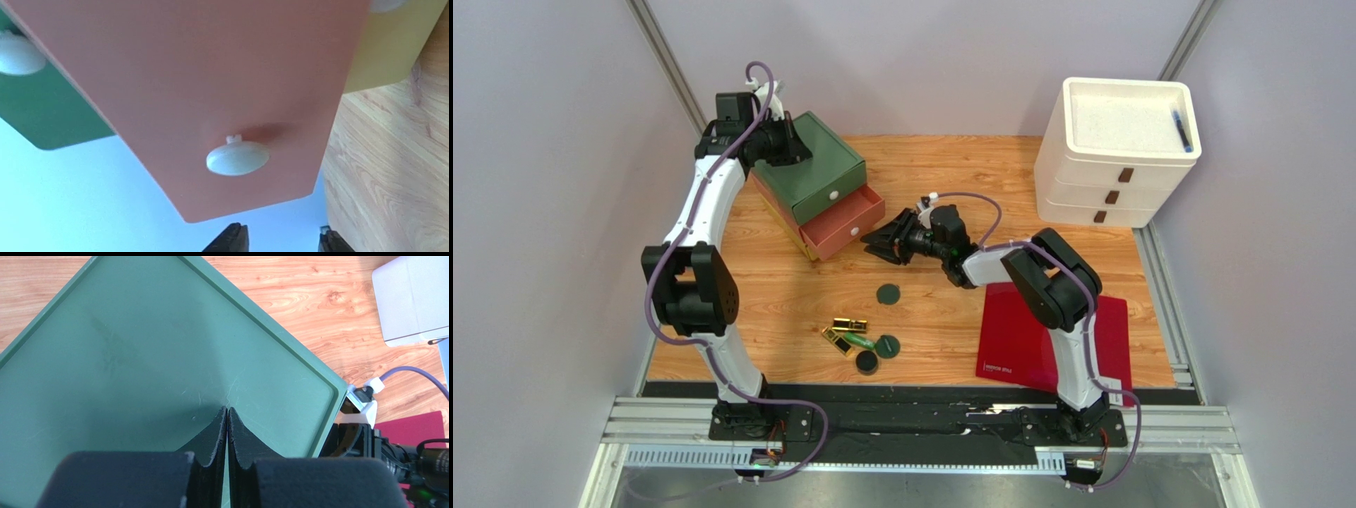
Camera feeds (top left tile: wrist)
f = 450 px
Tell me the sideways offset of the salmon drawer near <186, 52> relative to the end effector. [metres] 0.031 left
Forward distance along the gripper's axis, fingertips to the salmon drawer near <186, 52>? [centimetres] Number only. 4.7
